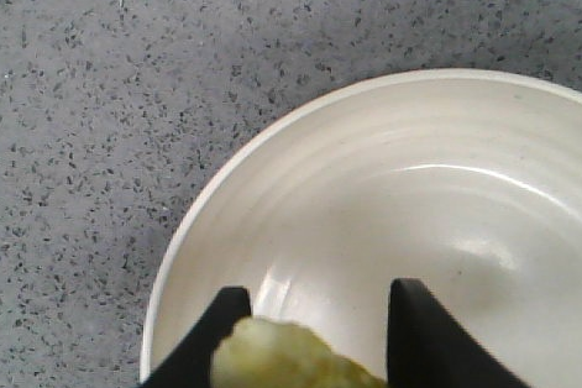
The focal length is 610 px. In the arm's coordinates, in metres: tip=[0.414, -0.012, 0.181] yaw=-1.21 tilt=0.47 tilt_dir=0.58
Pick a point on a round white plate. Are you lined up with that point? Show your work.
Round white plate: at (569, 236)
Going straight down, the gripper lands at: (317, 323)
Gap right in the picture ~ 0.078 m
Gap up in the picture ~ 0.015 m
Picture right, in the arm's axes = (cos(yaw), sin(yaw)) = (cos(-1.21), sin(-1.21)) = (0.353, -0.936)
Picture up, in the arm's axes = (-sin(yaw), cos(yaw)) = (0.936, 0.353)
Move = gap right * picture right + gap up * picture up = 0.078 * (0.353, -0.936) + 0.015 * (0.936, 0.353) = (0.042, -0.068) m
New position = tip + move = (0.414, -0.012) + (0.042, -0.068) = (0.456, -0.080) m
Distance to move = sqrt(0.042**2 + (-0.068)**2) = 0.080 m
Lined up (within 0.02 m)? 0.080 >= 0.02, so no
